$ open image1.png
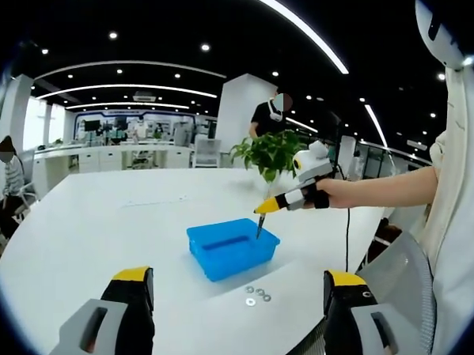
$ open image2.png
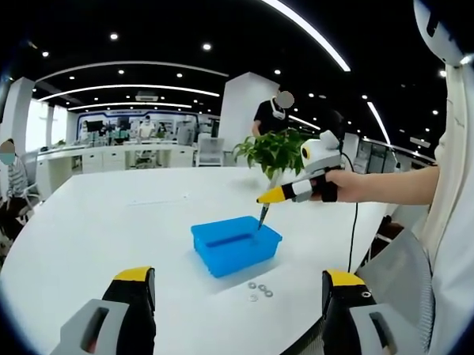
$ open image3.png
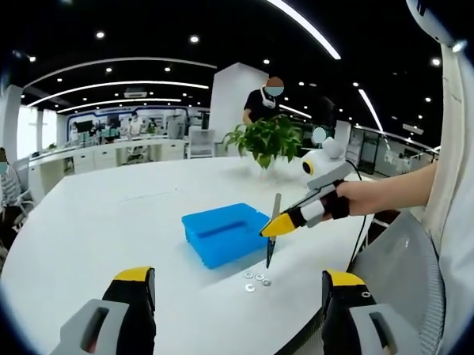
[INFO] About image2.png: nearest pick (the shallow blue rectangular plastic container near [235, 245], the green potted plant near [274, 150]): shallow blue rectangular plastic container
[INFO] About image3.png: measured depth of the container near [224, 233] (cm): 36.7
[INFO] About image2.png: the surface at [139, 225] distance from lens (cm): 39.1
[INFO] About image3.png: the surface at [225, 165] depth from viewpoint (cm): 106.0
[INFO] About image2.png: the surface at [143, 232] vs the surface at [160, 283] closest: surface at [160, 283]
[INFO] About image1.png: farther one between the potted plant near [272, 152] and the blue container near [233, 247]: potted plant
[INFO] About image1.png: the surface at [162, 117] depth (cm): 489.7
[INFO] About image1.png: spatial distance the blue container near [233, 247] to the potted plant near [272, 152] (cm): 50.4
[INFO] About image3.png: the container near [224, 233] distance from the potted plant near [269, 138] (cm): 51.2
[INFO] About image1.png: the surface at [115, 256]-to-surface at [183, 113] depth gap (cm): 491.3
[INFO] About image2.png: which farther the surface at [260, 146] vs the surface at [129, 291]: surface at [260, 146]
